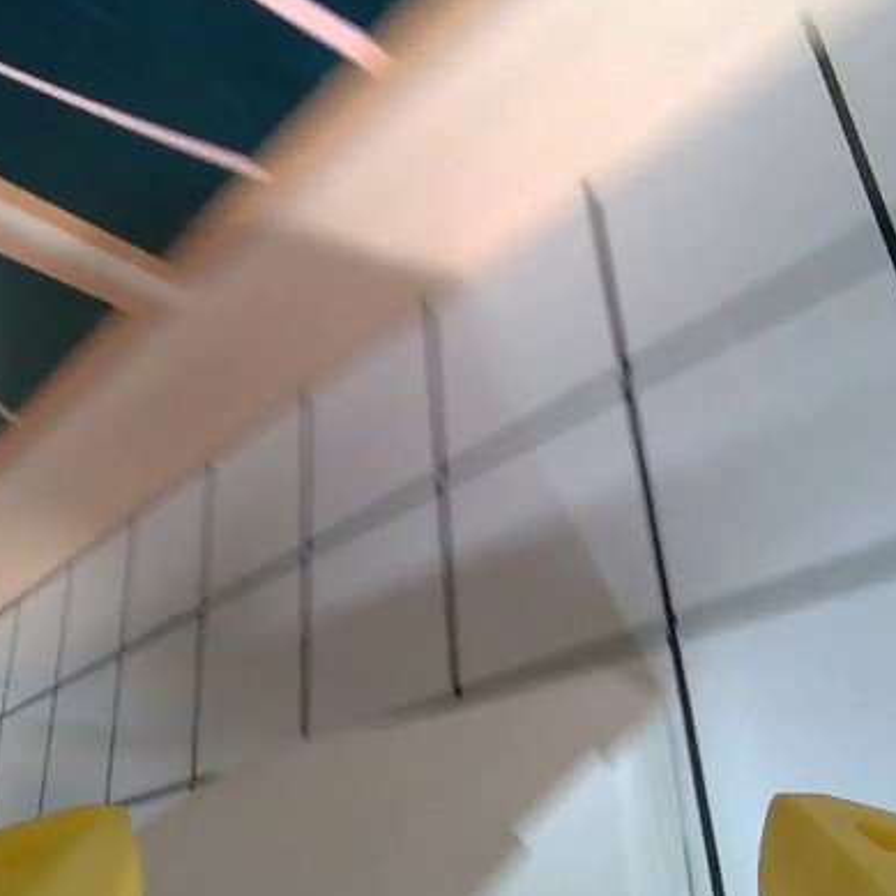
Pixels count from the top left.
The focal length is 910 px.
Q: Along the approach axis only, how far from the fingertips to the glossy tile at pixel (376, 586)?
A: 29.5 cm
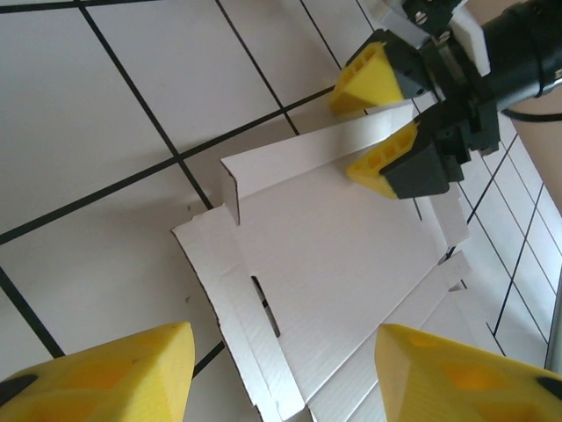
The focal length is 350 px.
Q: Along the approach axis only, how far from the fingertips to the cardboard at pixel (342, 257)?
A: 15.0 cm
